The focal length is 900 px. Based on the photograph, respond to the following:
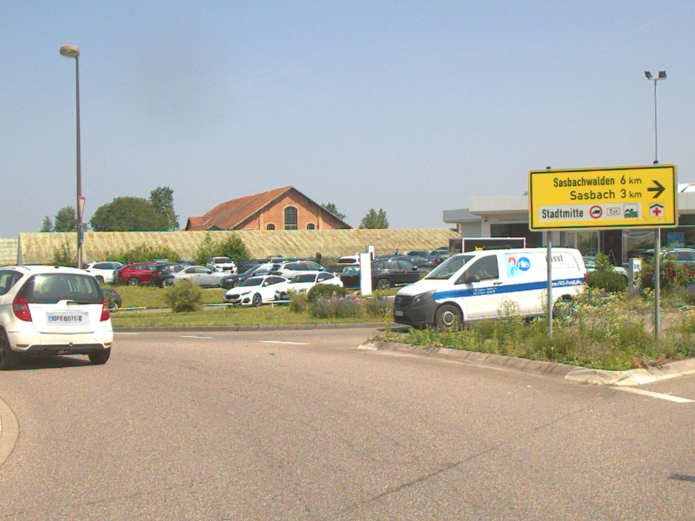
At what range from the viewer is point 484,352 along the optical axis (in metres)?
15.0

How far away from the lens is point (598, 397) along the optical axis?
1067cm

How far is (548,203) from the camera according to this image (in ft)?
50.6

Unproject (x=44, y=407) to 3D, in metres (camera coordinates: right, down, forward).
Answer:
(-3.26, 1.51, 9.59)

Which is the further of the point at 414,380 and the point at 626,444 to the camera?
the point at 414,380

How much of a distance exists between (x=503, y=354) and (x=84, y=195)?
15215mm

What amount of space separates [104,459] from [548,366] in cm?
799

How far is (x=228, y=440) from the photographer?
782 centimetres

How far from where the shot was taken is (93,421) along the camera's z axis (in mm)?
8765

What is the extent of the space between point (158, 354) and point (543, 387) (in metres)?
7.47

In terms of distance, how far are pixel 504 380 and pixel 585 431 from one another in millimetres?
3762

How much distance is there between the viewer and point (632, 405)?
1004 centimetres

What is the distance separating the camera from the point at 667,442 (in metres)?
7.89

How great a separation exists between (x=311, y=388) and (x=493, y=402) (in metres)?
2.37

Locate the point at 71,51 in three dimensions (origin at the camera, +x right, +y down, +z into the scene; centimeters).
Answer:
(-845, -610, 2726)

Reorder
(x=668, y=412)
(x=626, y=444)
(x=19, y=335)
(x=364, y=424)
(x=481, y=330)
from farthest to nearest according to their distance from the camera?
(x=481, y=330), (x=19, y=335), (x=668, y=412), (x=364, y=424), (x=626, y=444)

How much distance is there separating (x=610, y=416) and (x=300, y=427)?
3.24 meters

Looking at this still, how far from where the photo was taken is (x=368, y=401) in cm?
1013

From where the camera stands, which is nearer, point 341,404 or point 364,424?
point 364,424

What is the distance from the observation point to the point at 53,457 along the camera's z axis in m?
6.87

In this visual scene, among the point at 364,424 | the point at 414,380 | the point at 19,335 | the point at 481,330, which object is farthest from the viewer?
the point at 481,330

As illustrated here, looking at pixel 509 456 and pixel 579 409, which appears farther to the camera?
pixel 579 409

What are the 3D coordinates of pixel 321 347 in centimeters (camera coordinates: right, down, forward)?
(-49, 160, 1724)
